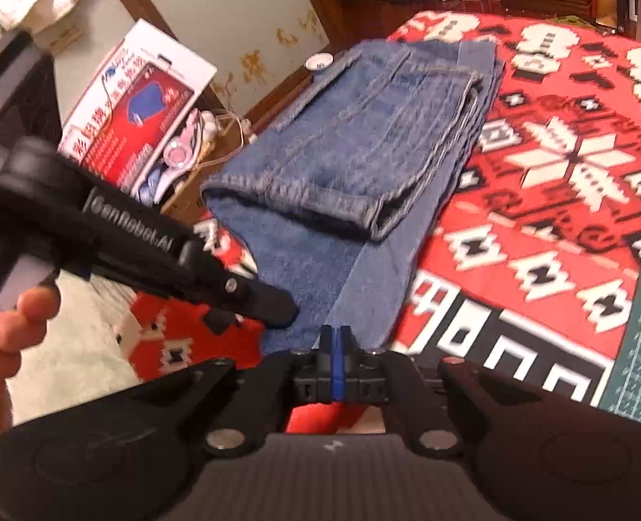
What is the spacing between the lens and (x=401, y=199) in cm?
19.8

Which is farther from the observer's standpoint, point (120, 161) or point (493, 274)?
point (120, 161)

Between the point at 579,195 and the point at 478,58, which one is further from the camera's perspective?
the point at 478,58

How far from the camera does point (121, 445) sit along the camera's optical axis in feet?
0.155

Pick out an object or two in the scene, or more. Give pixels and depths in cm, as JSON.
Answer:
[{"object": "jeans", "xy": [361, 144], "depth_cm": 23.1}, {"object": "white printed box", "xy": [136, 105], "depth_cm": 107.0}]

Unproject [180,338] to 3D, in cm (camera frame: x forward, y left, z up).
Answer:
(26.2, 10.8, -6.1)

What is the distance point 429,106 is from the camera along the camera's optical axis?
0.232 meters

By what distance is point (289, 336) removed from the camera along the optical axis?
186mm

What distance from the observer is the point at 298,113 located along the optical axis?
0.277 m

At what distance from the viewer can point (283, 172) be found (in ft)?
0.774

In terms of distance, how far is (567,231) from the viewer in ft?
0.601

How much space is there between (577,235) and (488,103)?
13.0 cm

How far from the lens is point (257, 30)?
141.8cm

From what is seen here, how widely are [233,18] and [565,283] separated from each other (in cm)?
165.3

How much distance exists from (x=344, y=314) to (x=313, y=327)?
0.057ft

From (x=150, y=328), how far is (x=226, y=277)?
182 millimetres

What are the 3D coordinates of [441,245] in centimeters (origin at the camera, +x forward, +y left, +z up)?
(21.5, -7.4, 0.9)

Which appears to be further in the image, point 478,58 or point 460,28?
point 460,28
